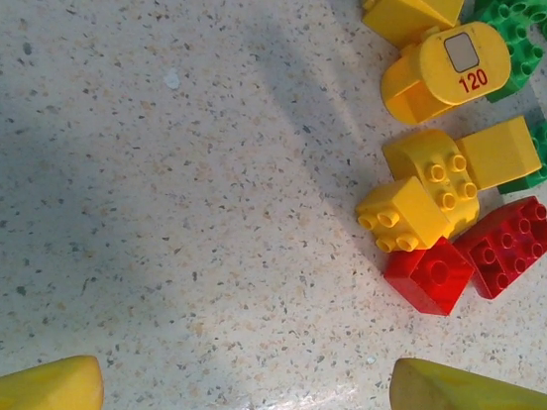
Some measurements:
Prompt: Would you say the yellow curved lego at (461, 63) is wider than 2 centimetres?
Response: Yep

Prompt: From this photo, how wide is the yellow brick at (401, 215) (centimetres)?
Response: 3.3 centimetres

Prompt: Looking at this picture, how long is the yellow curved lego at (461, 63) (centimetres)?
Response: 7.0 centimetres

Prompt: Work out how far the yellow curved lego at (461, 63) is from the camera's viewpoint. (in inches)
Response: 7.8 inches

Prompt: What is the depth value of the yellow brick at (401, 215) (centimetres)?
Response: 18.1 centimetres

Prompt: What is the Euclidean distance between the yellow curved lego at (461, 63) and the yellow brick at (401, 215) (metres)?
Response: 0.090 metres

